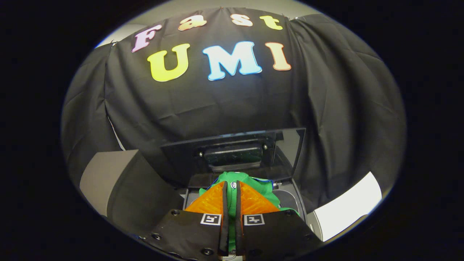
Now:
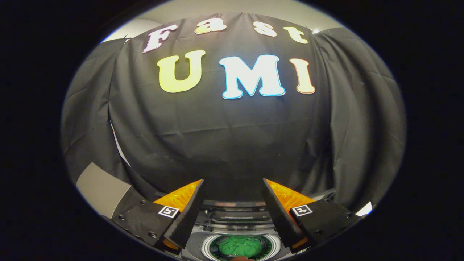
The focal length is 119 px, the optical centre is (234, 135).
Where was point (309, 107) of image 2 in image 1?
[286, 82]
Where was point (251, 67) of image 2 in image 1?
[230, 53]
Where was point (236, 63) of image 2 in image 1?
[217, 50]
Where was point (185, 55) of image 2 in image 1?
[172, 49]
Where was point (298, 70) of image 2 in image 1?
[273, 52]
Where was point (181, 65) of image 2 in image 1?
[169, 57]
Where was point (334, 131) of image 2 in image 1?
[313, 100]
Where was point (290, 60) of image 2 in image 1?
[266, 44]
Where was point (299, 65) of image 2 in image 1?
[274, 48]
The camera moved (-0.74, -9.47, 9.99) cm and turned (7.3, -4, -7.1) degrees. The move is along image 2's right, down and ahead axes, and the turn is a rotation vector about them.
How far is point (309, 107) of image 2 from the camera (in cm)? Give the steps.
Match in image 1: (286, 82)
Lens distortion: too large to triangulate
Depth ≈ 66.8 cm
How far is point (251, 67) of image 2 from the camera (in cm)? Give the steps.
Match in image 1: (230, 53)
Lens distortion: too large to triangulate
Depth ≈ 57.0 cm
